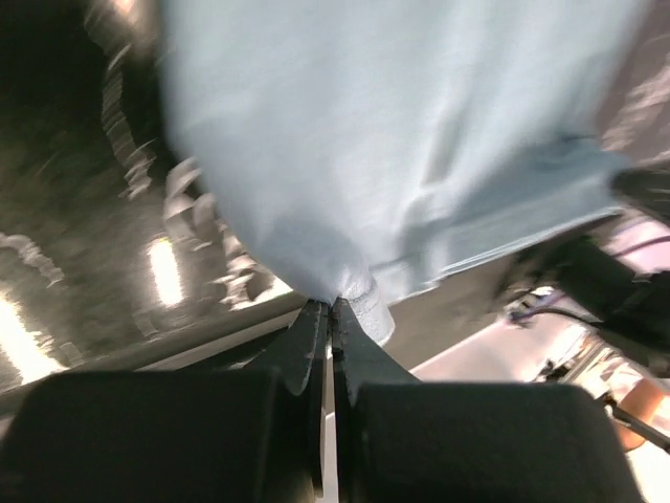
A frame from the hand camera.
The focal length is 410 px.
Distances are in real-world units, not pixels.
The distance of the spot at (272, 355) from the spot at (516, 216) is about 197 millimeters.
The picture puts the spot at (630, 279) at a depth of 370 millimeters.
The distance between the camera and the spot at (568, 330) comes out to 730 millimeters.
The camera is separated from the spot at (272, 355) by 91 millimeters.
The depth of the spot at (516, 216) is 240 millimeters.
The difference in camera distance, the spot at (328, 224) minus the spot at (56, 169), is 68 millimeters.
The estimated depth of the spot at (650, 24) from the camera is 246 millimeters.
